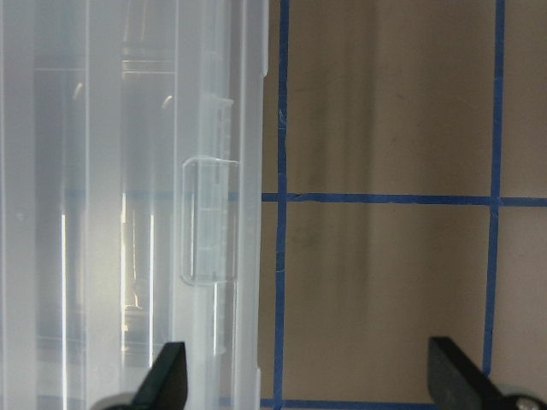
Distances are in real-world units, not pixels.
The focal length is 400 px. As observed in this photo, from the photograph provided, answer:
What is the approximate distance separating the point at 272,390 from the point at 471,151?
13.95 inches

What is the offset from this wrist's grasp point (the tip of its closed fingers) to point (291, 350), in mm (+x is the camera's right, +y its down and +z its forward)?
(7, 110, 298)

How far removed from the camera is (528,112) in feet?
1.440

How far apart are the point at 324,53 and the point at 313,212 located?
17.7 centimetres

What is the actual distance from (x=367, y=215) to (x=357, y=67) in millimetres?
166

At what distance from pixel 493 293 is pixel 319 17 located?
0.366 metres

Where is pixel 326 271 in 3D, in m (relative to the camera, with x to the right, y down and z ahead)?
(0.059, 0.075, 0.453)

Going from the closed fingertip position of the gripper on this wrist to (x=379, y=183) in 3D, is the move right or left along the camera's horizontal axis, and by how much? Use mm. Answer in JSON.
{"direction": "right", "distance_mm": 105}

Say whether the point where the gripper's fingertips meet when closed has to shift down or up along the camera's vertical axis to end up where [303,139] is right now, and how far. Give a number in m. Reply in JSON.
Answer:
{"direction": "up", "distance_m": 0.131}

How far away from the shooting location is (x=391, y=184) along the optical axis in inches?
17.58

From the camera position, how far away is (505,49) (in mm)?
436

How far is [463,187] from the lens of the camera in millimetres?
445

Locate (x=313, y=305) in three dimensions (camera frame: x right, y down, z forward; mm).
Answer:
(43, 115, 455)

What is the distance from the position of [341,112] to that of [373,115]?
0.035 m

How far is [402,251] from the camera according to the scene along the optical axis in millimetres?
450

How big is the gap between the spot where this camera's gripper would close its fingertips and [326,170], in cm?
30.6

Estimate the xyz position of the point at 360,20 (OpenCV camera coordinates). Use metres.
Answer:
(0.094, -0.204, 0.438)

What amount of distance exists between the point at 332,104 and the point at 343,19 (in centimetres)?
9.4

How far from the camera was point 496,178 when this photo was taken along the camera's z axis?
1.455ft

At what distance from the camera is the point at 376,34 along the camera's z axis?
17.25 inches

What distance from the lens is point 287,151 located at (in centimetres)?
44.7

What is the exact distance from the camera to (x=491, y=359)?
454mm
